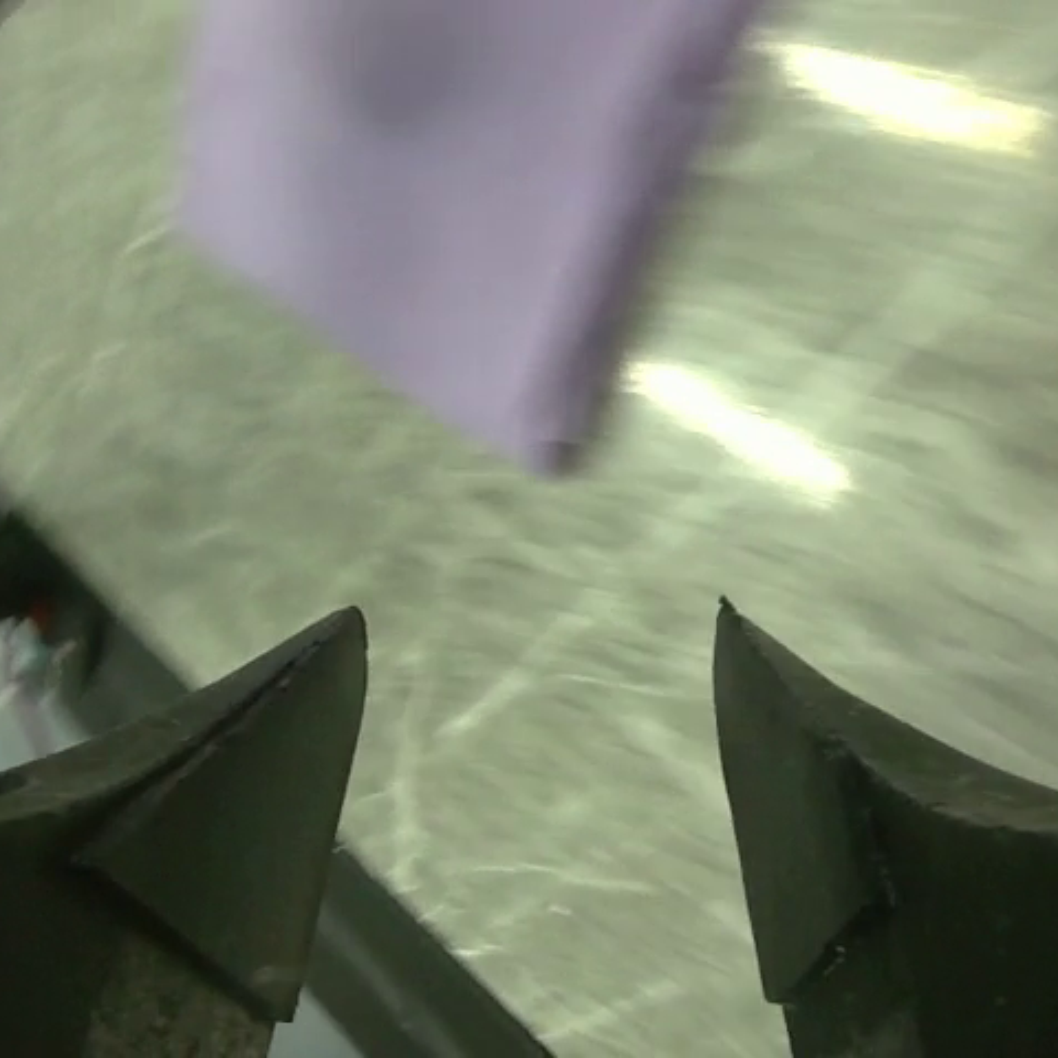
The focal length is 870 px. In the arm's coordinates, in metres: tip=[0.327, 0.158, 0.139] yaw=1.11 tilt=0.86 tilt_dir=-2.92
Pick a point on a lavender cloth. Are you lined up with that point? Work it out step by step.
Lavender cloth: pixel (444, 177)
Where the gripper would land if lowered straight down: (816, 501)
Gap right in the image: about -0.139 m
Gap up in the image: about 0.098 m
Image right, in the arm's axes = (cos(yaw), sin(yaw)) = (cos(1.11), sin(1.11)) = (0.445, 0.896)
Image up, in the arm's axes = (-sin(yaw), cos(yaw)) = (-0.896, 0.445)
Move = gap right * image right + gap up * image up = -0.139 * (0.445, 0.896) + 0.098 * (-0.896, 0.445) = (-0.150, -0.081) m
Target = tip + move = (0.327, 0.158) + (-0.150, -0.081) = (0.177, 0.077) m
Length of the move = sqrt((-0.150)^2 + (-0.081)^2) = 0.170 m
Lined up (within 0.02 m)? 0.170 >= 0.02, so no
